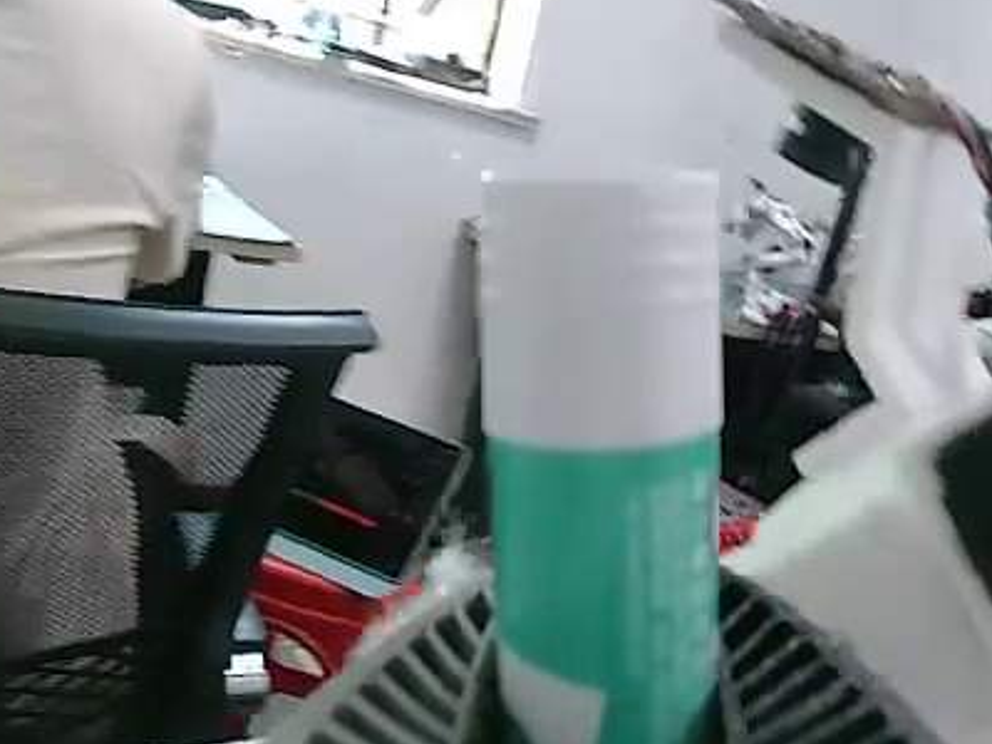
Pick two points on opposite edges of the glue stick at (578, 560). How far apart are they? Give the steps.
Real span ~ 2.1 cm
Edges: (494, 560), (715, 560)
Apparent span = 715 - 494 = 221 px
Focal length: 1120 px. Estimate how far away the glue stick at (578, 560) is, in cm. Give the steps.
Distance from the camera = focal length * real span / apparent span = 1120 * 2.1 / 221 = 10.6 cm
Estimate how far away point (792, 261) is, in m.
2.226
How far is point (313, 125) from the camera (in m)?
2.016
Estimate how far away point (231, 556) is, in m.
0.716
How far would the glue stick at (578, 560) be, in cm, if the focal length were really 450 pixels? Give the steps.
Distance from the camera = focal length * real span / apparent span = 450 * 2.1 / 221 = 4.3 cm
